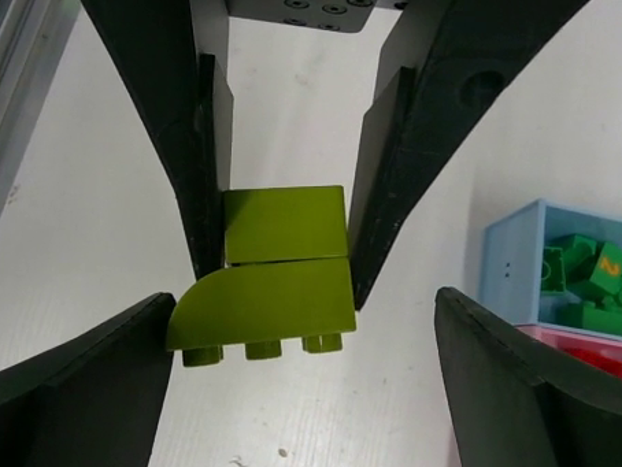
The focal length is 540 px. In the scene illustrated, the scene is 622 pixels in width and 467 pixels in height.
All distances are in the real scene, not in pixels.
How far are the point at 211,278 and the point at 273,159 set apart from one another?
24.3 cm

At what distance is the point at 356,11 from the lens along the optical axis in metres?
0.14

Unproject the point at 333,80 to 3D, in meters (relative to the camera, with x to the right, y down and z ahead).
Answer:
(0.017, -0.111, 0.392)

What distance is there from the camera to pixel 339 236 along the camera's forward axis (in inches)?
5.62

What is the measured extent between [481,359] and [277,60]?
32.6 cm

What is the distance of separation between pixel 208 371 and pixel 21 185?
0.17 m

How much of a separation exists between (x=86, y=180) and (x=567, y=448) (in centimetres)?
34.3

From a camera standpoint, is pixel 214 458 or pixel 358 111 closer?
pixel 214 458

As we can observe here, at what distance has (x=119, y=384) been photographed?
0.11 meters

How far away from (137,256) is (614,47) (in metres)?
0.40

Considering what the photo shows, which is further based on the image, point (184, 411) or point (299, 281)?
point (184, 411)

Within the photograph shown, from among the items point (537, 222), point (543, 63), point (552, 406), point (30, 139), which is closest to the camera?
point (552, 406)

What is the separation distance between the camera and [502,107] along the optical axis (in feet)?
1.33

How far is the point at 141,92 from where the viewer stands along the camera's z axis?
0.11 metres

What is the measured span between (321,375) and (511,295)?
129mm

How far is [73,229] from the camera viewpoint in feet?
1.14

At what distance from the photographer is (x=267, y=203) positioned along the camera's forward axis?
0.470 ft

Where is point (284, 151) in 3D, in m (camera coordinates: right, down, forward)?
(-0.018, -0.057, 0.375)

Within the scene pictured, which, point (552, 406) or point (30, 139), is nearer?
point (552, 406)

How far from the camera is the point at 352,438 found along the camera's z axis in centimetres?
34.2

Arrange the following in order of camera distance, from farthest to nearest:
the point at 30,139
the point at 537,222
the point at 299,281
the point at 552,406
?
the point at 30,139 > the point at 537,222 > the point at 299,281 > the point at 552,406

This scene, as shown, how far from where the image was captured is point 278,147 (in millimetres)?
376

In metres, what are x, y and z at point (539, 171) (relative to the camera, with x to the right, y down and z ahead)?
(0.170, -0.046, 0.399)
